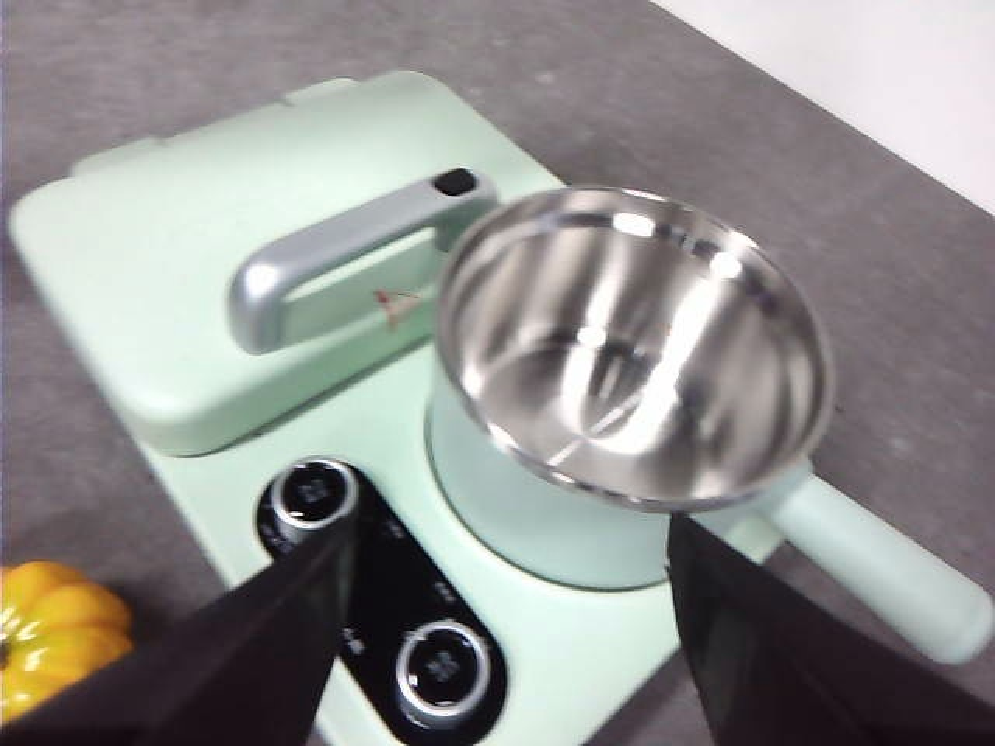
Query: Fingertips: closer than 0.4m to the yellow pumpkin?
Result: yes
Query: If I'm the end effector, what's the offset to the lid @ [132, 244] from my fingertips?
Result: left 0.178m; up 0.007m; forward 0.228m
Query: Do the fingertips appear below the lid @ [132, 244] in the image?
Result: yes
